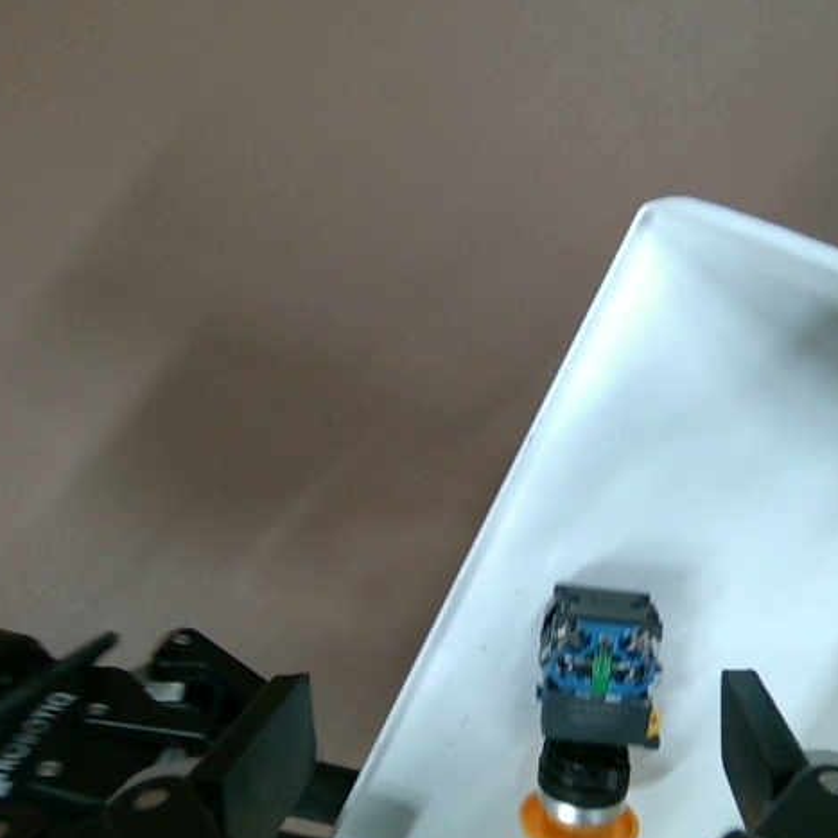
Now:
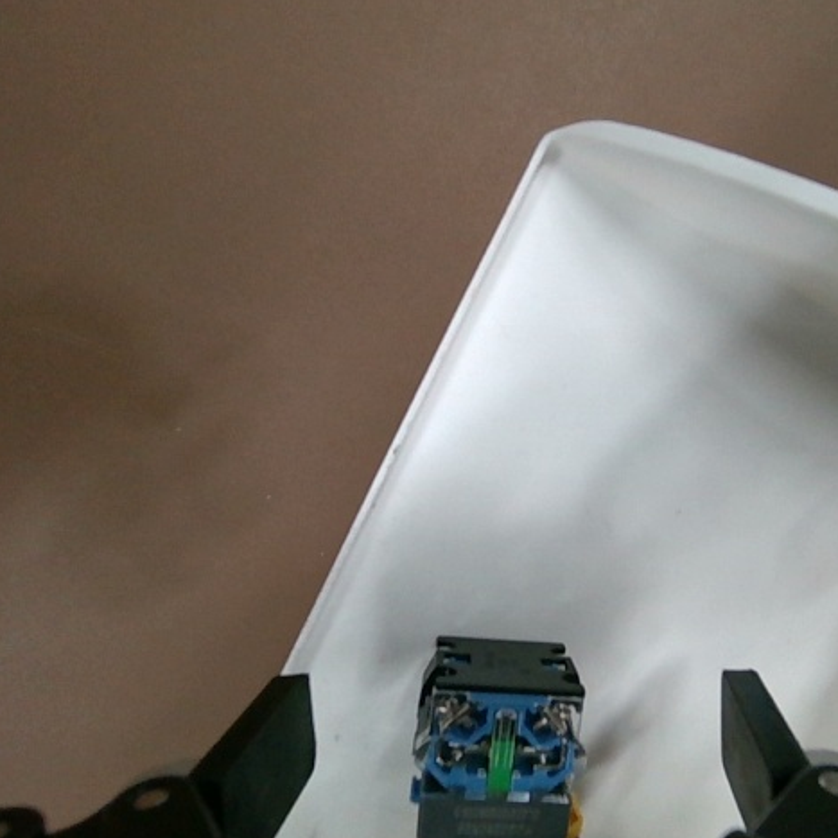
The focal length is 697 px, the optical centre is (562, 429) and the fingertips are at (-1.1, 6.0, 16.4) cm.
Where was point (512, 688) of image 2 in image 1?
[610, 619]
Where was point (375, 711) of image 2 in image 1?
[511, 631]
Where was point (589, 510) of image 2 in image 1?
[672, 488]
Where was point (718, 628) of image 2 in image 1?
[774, 582]
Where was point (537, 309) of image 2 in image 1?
[637, 340]
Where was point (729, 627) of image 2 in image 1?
[783, 581]
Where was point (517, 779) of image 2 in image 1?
[613, 686]
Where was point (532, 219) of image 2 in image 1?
[631, 267]
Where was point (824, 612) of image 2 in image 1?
out of view
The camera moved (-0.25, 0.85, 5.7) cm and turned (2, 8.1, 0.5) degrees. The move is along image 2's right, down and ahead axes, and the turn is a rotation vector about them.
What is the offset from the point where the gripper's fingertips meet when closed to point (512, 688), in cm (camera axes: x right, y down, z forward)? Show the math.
Same point in image 1: (610, 619)
Lens distortion: small
Corrected for the turn = (610, 619) rotated by (-2, -8.1, -0.5) degrees = (513, 645)
Shift in y = 645 - 688 = -43 px
Pixels from centre = 645 - 429 = 216 px
Depth = (focal length * move down - pixels from centre * move ahead) / shift = (697 * 0.85 - 216 * 5.7) / (-43) = (592.45 - 1231.2) / (-43) = -638.75 / (-43) = 14.9 cm
Right of the camera = (x - centre x) * depth / focal length = (512 - 562) * 14.9 / 697 = -1.1 cm
Down from the camera = (y - centre y) * depth / focal length = (688 - 429) * 14.9 / 697 = 5.5 cm
From the fingertips = (right, down, depth) - fingertips = (-1.1, 5.5, 14.9) - (-1.1, 6.0, 16.4) = (0.0, -0.5, -1.5) cm
Would closing now pinch that exact spot? yes
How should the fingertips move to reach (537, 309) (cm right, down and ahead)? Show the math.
Same point in image 1: (637, 340)
Lens distortion: small
Corrected for the turn = (637, 340) rotated by (-2, -8.1, -0.5) degrees = (537, 365)
Shift in y = 365 - 309 = 56 px
Pixels from centre = 365 - 429 = -64 px
Depth = (focal length * move down - pixels from centre * move ahead) / shift = (697 * 0.85 - (-64) * 5.7) / 56 = (592.45 - (-364.8)) / 56 = 957.25 / 56 = 17.1 cm
Right of the camera = (x - centre x) * depth / focal length = (537 - 562) * 17.1 / 697 = -0.6 cm
Down from the camera = (y - centre y) * depth / focal length = (309 - 429) * 17.1 / 697 = -2.9 cm
From the fingertips = (right, down, depth) - fingertips = (-0.6, -2.9, 17.1) - (-1.1, 6.0, 16.4) = (0.5, -8.9, 0.7) cm
Would closing now pinch that exact spot? no
